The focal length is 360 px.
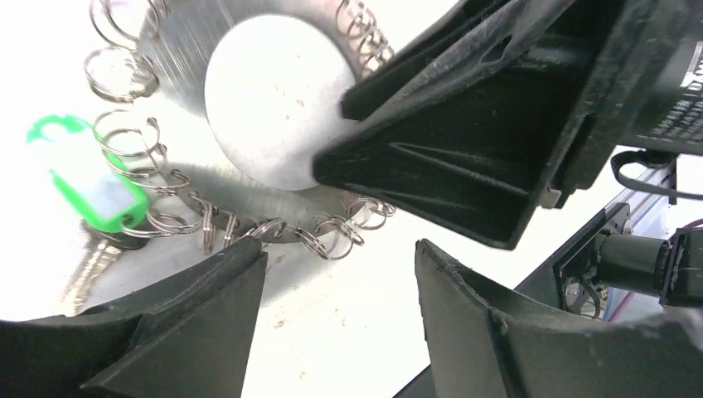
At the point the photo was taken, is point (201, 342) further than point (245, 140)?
No

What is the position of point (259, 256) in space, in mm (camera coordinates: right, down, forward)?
(-36, 21, 141)

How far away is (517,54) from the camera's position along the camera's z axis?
0.092m

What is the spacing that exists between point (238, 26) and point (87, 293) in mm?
129

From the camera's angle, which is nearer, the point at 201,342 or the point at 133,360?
the point at 133,360

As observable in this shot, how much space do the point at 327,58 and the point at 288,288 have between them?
0.406ft

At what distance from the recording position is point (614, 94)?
3.66 inches

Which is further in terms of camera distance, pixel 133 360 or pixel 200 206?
pixel 200 206

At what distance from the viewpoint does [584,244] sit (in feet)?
1.293

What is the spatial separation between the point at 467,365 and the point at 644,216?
0.610 m

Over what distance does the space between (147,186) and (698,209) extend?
2.526ft

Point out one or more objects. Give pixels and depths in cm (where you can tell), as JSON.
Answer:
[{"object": "green-tagged key", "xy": [91, 178], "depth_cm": 13.5}, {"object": "keyring", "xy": [123, 75]}]

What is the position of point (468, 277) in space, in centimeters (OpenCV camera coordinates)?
(3.3, 2.0, 9.8)

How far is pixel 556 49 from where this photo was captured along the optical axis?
0.304ft

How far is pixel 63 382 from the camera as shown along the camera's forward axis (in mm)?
51

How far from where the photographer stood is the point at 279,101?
0.582ft

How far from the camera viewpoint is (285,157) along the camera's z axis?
181mm

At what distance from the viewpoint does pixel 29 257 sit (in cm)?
12.7
